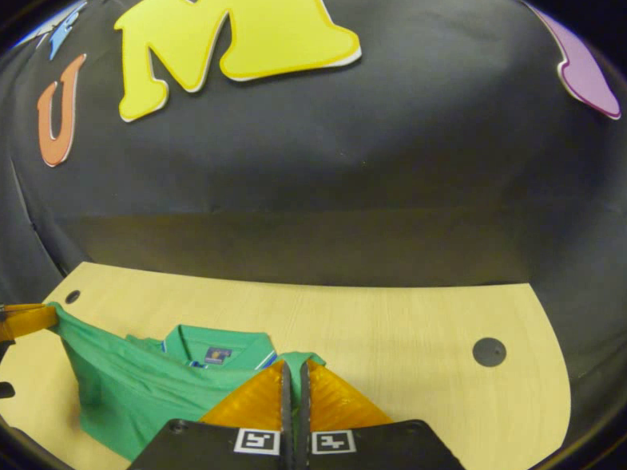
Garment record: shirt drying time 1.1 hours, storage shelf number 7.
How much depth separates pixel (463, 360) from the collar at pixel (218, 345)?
~2.6 in
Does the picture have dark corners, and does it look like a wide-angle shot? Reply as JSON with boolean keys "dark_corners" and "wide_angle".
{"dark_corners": true, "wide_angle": true}
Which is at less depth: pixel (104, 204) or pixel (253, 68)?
pixel (253, 68)
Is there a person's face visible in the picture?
No, there isn't.
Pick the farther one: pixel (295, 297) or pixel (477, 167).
pixel (295, 297)
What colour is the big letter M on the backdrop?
Yellow.
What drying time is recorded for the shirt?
The shirt's recorded drying time is 1.1 hours.
